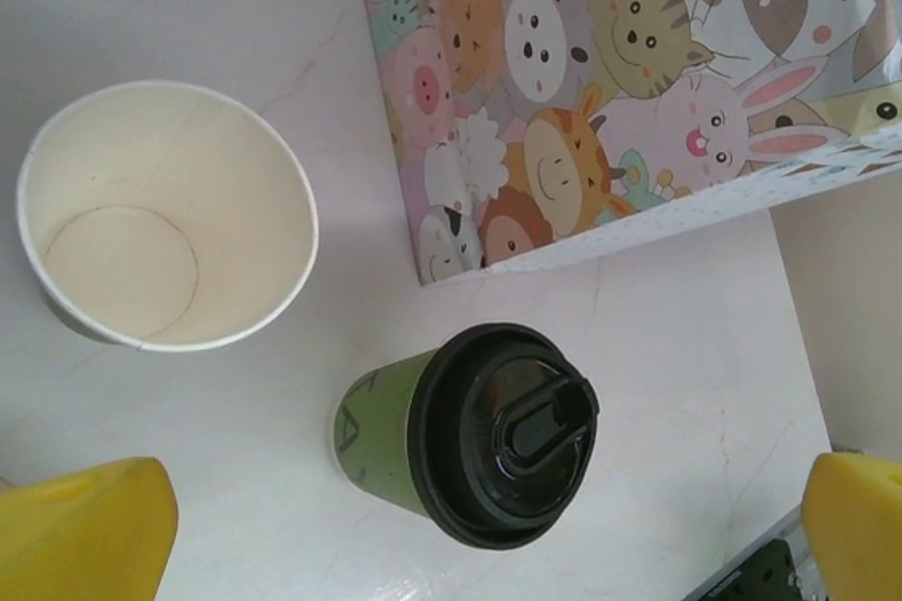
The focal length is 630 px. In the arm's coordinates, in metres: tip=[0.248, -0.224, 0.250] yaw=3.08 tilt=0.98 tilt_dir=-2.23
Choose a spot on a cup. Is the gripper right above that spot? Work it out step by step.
Cup: pixel (470, 431)
Spot straight below the gripper: (138, 470)
Gap right in the image ~ 0.086 m
Gap up in the image ~ 0.013 m
Image right, in the arm's axes = (cos(yaw), sin(yaw)) = (cos(3.08), sin(3.08)) = (-0.998, 0.062)
Image up, in the arm's axes = (-sin(yaw), cos(yaw)) = (-0.062, -0.998)
Move = gap right * image right + gap up * image up = 0.086 * (-0.998, 0.062) + 0.013 * (-0.062, -0.998) = (-0.087, -0.008) m
New position = tip + move = (0.248, -0.224) + (-0.087, -0.008) = (0.161, -0.232) m
Length of the move = sqrt((-0.087)**2 + (-0.008)**2) = 0.087 m
Lined up (within 0.02 m)? 0.087 >= 0.02, so no
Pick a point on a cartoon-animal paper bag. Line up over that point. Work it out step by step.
Cartoon-animal paper bag: pixel (627, 58)
Spot straight below the gripper: (138, 470)
Gap right in the image ~ 0.113 m
Gap up in the image ~ 0.149 m
Image right, in the arm's axes = (cos(yaw), sin(yaw)) = (cos(3.08), sin(3.08)) = (-0.998, 0.062)
Image up, in the arm's axes = (-sin(yaw), cos(yaw)) = (-0.062, -0.998)
Move = gap right * image right + gap up * image up = 0.113 * (-0.998, 0.062) + 0.149 * (-0.062, -0.998) = (-0.122, -0.142) m
New position = tip + move = (0.248, -0.224) + (-0.122, -0.142) = (0.126, -0.366) m
Length of the move = sqrt((-0.122)**2 + (-0.142)**2) = 0.187 m
Lined up to begin with (within 0.02 m)? 0.187 >= 0.02, so no
